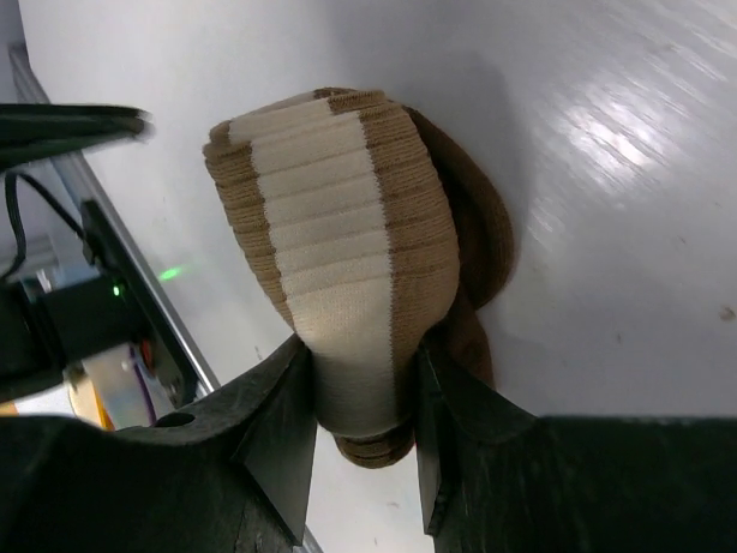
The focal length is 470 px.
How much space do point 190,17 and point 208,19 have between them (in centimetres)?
1.5

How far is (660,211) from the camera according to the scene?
92 mm

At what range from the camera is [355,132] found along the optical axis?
97 millimetres

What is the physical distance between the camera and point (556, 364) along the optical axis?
122 mm

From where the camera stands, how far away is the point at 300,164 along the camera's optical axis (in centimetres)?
9.8

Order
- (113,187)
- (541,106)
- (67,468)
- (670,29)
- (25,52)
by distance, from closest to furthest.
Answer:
1. (67,468)
2. (670,29)
3. (541,106)
4. (113,187)
5. (25,52)

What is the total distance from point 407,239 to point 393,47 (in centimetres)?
6.1

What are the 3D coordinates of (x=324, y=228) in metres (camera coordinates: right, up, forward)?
(-0.009, 0.010, 0.101)

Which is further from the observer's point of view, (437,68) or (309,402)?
(437,68)

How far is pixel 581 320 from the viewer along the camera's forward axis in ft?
0.370

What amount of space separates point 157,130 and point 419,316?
0.742 feet

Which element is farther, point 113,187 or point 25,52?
point 25,52

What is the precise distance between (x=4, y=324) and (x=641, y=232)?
38.2cm

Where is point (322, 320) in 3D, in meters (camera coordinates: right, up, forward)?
(-0.010, -0.010, 0.107)

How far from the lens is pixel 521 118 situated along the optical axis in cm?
10.8

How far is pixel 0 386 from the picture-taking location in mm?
318

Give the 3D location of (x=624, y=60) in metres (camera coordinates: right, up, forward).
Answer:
(0.050, 0.042, 0.088)

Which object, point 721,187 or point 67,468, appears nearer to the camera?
point 67,468

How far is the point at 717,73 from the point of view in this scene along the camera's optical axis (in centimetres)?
7.8

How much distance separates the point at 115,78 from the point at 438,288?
27.9 centimetres

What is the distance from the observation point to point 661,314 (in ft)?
0.323

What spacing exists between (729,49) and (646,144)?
0.019 meters

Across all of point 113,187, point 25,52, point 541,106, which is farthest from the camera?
point 25,52
